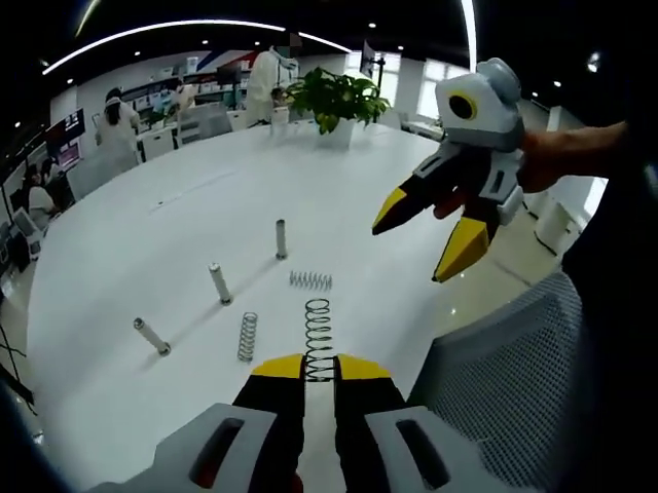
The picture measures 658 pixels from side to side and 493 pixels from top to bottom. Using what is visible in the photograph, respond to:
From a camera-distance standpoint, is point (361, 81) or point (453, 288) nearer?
point (453, 288)

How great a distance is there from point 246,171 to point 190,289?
0.410 m

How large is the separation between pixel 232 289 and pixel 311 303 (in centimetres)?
9.9

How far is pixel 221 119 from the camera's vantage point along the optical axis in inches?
78.17

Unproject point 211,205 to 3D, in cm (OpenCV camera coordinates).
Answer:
(-23.1, -10.4, 39.8)

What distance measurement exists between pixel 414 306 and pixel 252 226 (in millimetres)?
279

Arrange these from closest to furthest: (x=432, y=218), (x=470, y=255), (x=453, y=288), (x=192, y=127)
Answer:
(x=470, y=255) → (x=453, y=288) → (x=432, y=218) → (x=192, y=127)

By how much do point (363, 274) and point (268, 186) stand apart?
31.4 cm

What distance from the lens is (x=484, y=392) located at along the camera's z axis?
0.122m

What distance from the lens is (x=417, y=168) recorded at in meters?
0.192

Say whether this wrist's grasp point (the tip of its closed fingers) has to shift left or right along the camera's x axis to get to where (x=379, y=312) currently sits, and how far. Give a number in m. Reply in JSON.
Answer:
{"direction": "right", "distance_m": 0.063}

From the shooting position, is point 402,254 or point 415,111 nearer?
point 402,254

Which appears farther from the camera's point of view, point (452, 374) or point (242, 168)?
point (242, 168)

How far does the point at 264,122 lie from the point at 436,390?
5.484 feet

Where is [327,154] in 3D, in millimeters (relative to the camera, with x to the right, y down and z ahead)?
(14, -351, 695)

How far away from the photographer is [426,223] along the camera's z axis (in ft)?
1.337

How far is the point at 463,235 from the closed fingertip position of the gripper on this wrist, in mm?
112

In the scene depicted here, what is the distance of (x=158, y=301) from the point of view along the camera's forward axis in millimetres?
222

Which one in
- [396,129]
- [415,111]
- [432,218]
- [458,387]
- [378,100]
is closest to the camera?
[458,387]

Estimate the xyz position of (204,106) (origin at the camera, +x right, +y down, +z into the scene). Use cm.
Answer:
(-151.4, -190.4, 196.3)

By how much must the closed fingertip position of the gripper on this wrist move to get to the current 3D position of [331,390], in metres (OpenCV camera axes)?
(0.004, 0.067, 0.059)

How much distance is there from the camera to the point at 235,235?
330 mm

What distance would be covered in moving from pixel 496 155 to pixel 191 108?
3.138m

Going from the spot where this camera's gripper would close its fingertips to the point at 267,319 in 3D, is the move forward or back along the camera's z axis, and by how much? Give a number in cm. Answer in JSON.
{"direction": "forward", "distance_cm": 11.2}

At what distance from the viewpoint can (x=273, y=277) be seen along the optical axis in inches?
10.77

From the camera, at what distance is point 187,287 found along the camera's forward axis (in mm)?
245

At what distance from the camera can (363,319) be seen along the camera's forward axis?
237 mm
